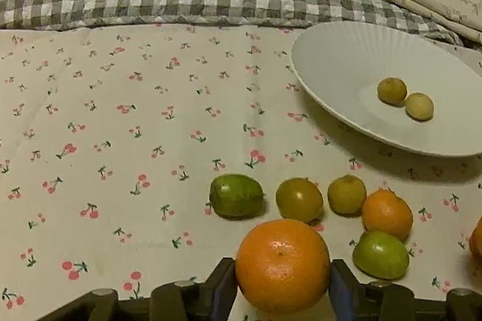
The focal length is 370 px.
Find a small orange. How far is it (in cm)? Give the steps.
Position in the image: (387, 215)
Endpoints: (362, 205), (413, 221)
Span in the image = sqrt((413 - 362)^2 + (221 - 205)^2) = 53 px
Physical span ≈ 3.6 cm
Depth = focal length * physical span / span in the image = 370 * 3.6 / 53 = 25.1 cm
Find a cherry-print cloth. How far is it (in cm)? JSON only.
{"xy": [37, 153], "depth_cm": 25.4}
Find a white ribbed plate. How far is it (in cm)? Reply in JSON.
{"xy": [338, 63], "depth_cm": 36.0}
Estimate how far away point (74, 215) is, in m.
0.225
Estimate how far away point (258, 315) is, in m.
0.199
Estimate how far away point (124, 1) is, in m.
0.388
